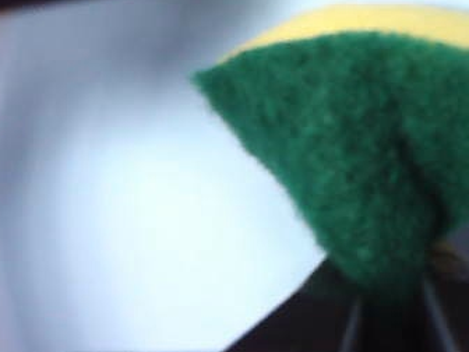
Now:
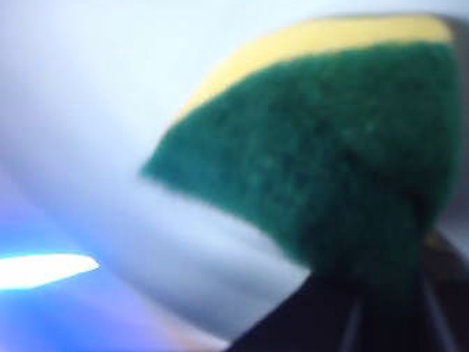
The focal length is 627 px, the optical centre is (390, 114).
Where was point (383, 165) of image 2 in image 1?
moved
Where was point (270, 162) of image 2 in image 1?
moved
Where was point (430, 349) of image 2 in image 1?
on the gripper
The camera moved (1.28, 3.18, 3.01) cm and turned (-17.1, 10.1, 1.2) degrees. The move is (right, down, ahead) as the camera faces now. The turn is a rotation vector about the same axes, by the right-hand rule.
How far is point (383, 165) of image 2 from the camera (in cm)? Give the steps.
In image 1: it moved, so can't triangulate
Depth ~ 12.0 cm
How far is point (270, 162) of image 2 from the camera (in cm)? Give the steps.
In image 1: it moved, so can't triangulate
Depth ~ 11.9 cm
